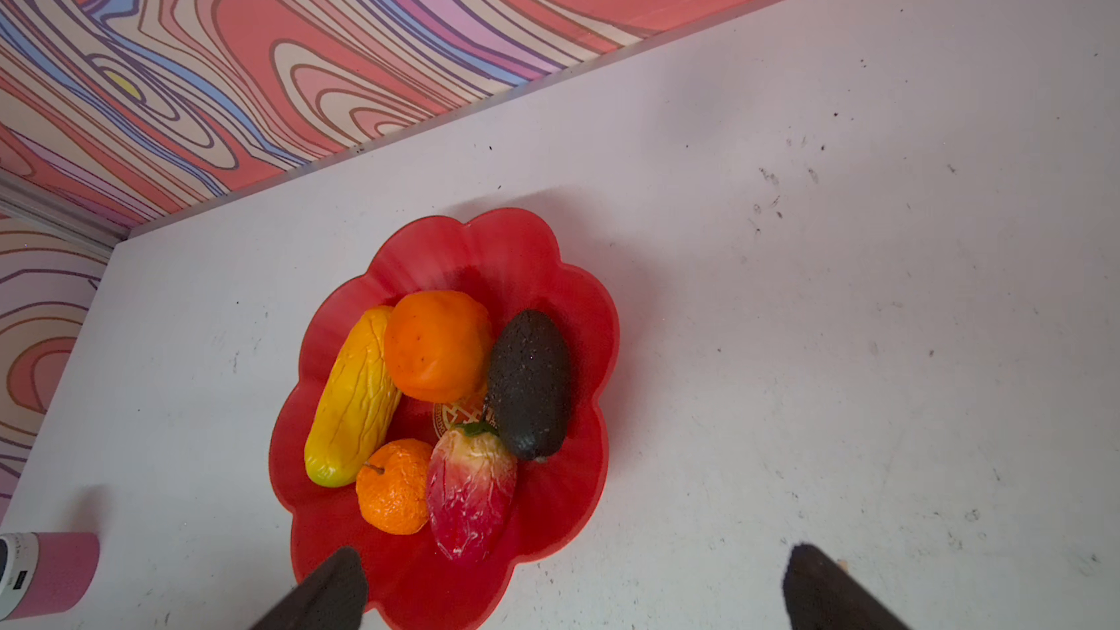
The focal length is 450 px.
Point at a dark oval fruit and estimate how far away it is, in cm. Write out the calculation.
Pixel: (529, 374)
Endpoints: (528, 310), (528, 460)
Apparent size = 460 - 310 = 150 px
Physical size ≈ 8.7 cm
Distance from the camera = focal length * physical size / apparent size = 450 * 8.7 / 150 = 26.1 cm
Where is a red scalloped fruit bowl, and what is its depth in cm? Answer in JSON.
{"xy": [494, 258], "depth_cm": 33.5}
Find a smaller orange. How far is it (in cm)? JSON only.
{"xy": [387, 485], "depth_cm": 28.2}
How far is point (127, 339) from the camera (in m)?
0.529
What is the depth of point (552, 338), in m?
0.282
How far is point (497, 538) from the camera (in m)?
0.262
